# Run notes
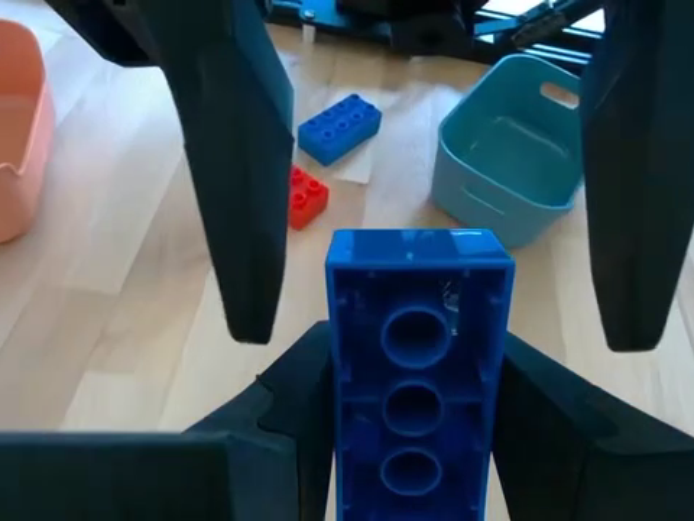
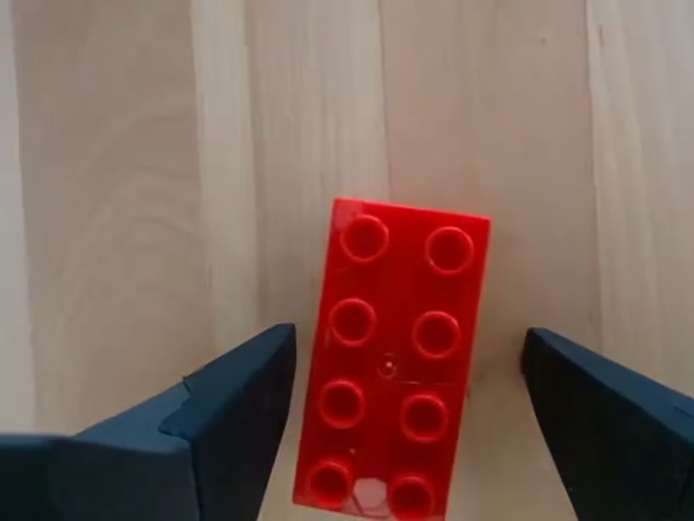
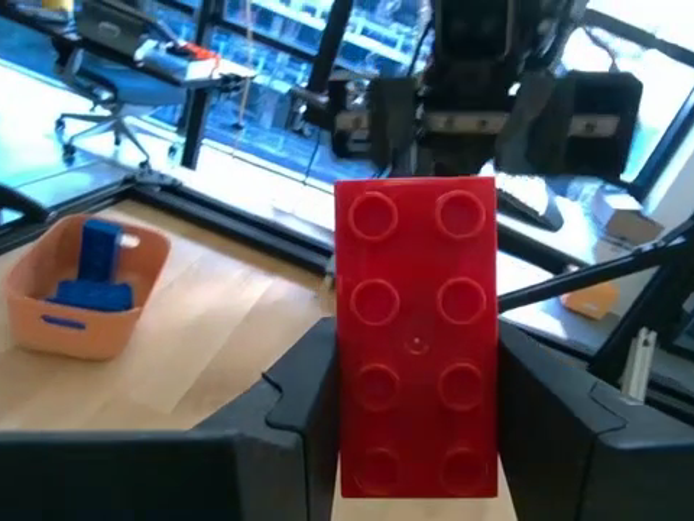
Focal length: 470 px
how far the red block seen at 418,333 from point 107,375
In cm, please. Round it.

39

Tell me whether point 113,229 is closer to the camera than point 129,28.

yes

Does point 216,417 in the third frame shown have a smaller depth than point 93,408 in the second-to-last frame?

yes

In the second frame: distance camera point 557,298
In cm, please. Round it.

10

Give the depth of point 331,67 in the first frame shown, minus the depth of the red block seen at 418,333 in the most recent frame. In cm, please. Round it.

35

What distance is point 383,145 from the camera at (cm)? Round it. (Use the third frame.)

29

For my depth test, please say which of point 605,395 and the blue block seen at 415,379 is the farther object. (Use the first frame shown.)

blue block seen at 415,379

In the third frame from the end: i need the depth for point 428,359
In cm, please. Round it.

9

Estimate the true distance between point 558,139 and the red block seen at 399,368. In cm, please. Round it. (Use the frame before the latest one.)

6

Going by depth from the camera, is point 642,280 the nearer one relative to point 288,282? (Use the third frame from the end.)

yes

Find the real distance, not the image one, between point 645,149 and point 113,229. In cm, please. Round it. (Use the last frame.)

359

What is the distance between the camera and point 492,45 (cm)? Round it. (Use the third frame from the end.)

45

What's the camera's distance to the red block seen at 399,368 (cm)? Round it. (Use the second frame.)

9

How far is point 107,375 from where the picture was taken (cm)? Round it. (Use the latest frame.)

40

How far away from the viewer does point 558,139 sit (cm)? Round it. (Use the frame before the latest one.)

10

